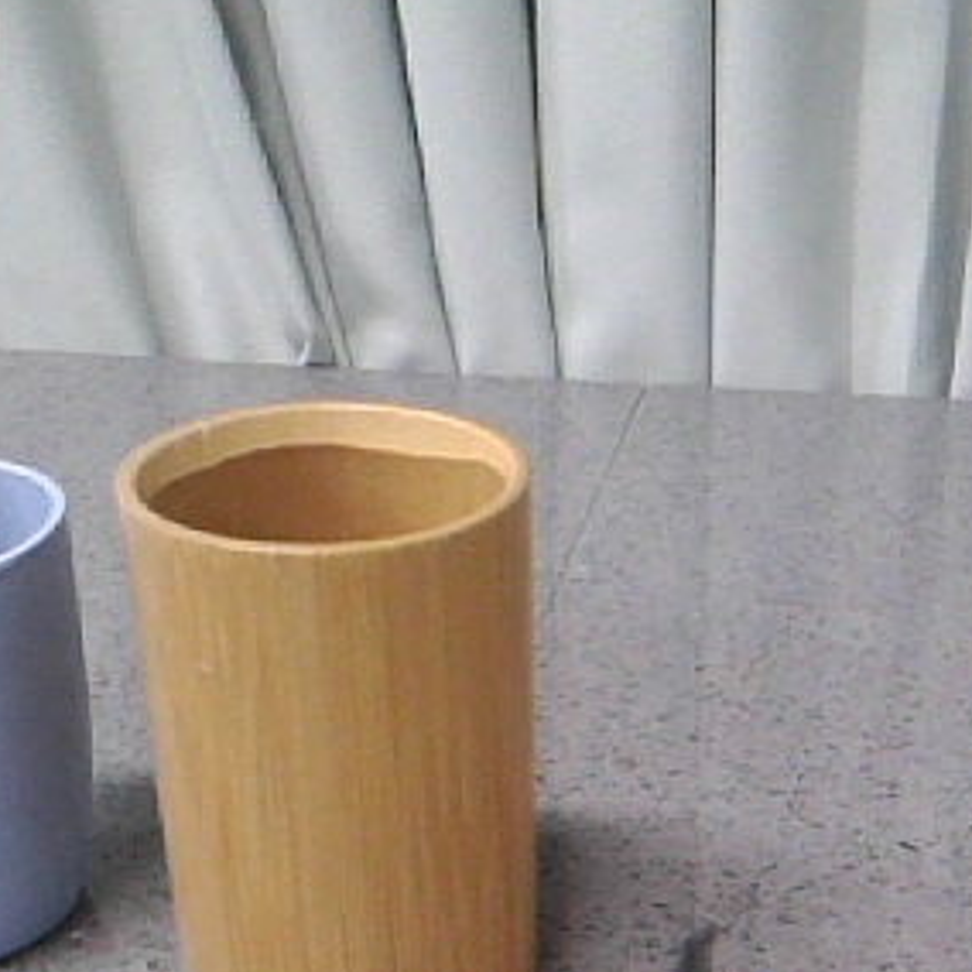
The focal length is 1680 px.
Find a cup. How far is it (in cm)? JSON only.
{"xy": [333, 552], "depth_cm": 31.0}
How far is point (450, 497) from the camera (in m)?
0.37
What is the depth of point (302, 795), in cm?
33.1
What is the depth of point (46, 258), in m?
0.80
